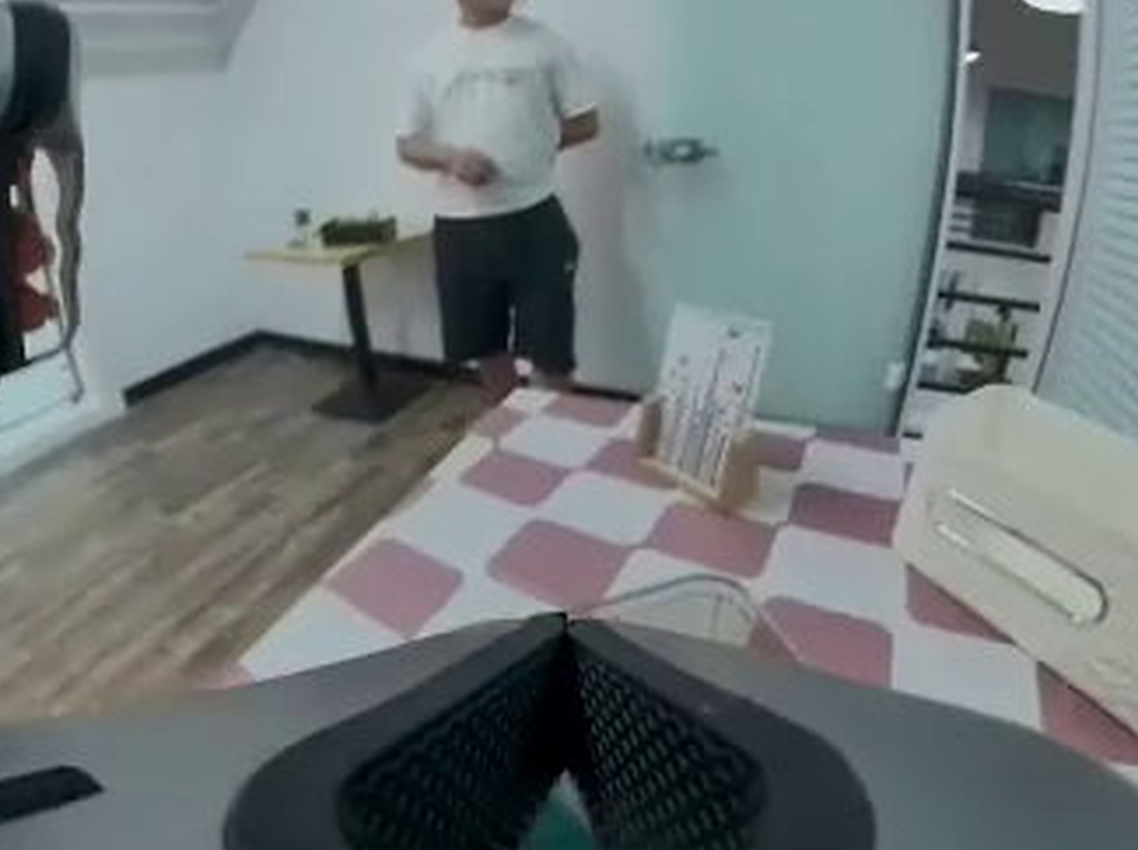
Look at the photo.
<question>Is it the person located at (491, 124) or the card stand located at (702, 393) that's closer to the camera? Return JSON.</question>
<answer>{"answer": "card stand"}</answer>
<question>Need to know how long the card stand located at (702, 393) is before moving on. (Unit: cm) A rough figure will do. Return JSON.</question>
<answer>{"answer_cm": 15}</answer>
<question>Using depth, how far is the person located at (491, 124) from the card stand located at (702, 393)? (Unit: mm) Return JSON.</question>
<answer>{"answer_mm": 1130}</answer>
